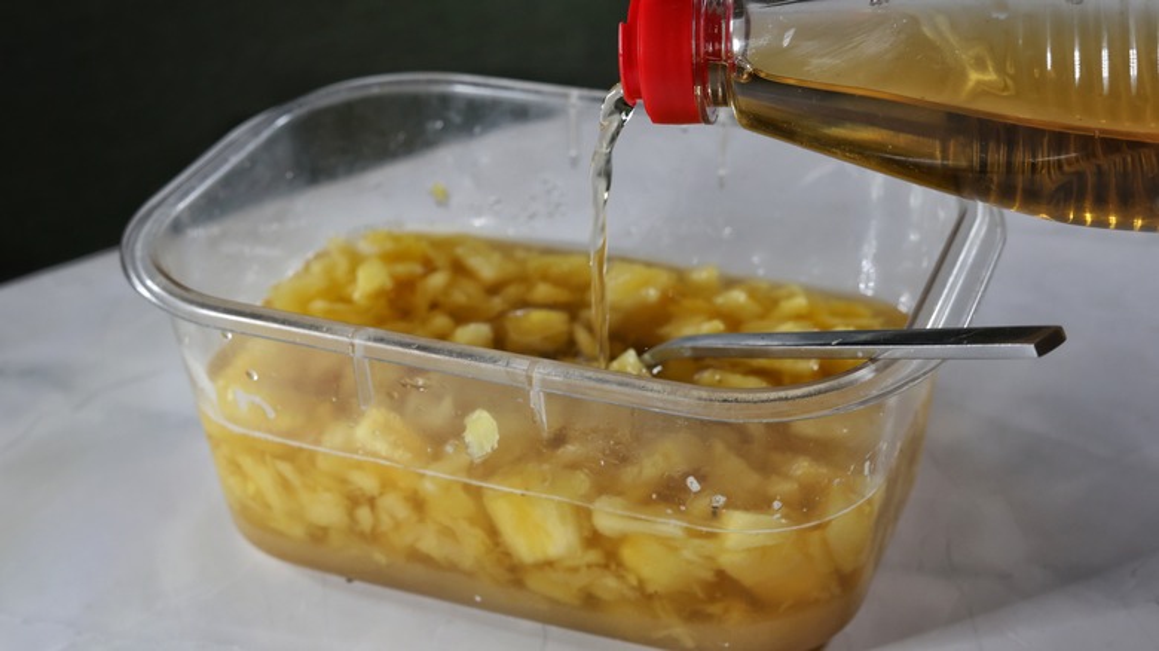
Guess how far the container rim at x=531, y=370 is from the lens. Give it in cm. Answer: I'd estimate 43.6 cm.
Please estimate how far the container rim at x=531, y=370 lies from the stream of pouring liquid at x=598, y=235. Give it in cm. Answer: ~7.0 cm
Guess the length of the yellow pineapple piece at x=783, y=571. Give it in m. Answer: Best guess, 0.026 m.
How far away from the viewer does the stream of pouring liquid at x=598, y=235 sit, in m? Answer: Approximately 0.496 m.
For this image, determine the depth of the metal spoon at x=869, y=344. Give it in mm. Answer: Maybe 432 mm.
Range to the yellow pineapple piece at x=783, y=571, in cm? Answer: Estimated at 43.9 cm.
